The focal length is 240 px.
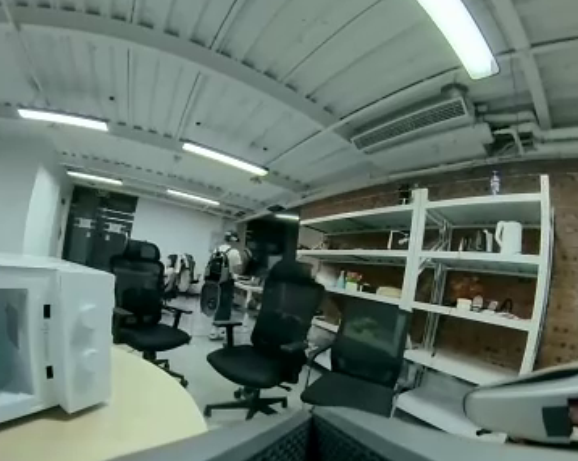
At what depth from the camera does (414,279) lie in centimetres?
183.7

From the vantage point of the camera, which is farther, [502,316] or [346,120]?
[346,120]

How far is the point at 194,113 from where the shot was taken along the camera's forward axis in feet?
10.051

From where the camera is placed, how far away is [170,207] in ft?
16.330

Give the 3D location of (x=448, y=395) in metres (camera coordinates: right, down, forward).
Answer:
(1.500, 1.492, 1.656)

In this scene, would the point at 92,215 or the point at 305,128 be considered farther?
the point at 92,215

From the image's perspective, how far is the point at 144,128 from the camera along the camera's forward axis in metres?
3.443

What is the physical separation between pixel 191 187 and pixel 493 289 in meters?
5.379

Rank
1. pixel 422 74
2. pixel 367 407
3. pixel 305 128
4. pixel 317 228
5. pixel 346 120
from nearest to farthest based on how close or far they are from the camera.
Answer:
pixel 367 407, pixel 422 74, pixel 346 120, pixel 305 128, pixel 317 228

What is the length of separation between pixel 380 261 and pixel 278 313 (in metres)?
1.551

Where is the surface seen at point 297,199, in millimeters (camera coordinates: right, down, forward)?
(172, -630, 4929)

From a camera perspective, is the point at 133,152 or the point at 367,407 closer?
the point at 367,407

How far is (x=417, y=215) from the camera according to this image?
6.431ft

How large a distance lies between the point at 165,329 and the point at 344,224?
237.9 centimetres

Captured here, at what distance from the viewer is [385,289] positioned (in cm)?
230.0

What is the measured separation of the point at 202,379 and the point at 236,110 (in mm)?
2957

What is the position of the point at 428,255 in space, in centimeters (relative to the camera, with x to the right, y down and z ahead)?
(114.8, 17.0, 182.8)

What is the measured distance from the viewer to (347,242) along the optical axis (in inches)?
132.28

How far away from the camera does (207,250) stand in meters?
5.244

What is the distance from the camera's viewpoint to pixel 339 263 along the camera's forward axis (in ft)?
10.817

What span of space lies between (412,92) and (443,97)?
0.283 metres

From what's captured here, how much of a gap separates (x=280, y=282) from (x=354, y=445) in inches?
68.31

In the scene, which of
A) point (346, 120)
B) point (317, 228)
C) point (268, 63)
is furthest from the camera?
point (317, 228)
